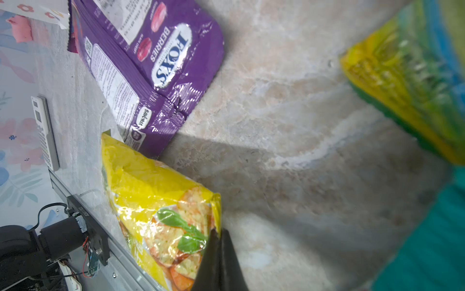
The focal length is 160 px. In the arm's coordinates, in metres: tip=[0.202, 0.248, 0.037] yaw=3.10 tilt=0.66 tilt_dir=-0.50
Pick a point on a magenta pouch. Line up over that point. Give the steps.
Magenta pouch: at (149, 45)
Spot straight below the gripper: (243, 216)
Error right in the image ≈ -0.071 m
Error up in the image ≈ 0.111 m
Image right, in the arm's axes = (cos(yaw), sin(yaw)) = (cos(3.10), sin(3.10)) = (-0.999, 0.042)
Image up, in the arm's axes = (-sin(yaw), cos(yaw)) = (-0.042, -0.999)
Move = error right · image right + error up · image up = -0.071 · (-0.999, 0.042) + 0.111 · (-0.042, -0.999) = (0.066, -0.114) m
Goal = tip + move = (0.202, 0.248) + (0.066, -0.114) = (0.268, 0.134) m
Distance to move = √(0.066² + (-0.114)²) = 0.132 m
Lined up before the move (within 0.02 m)? 0.132 ≥ 0.02, so no
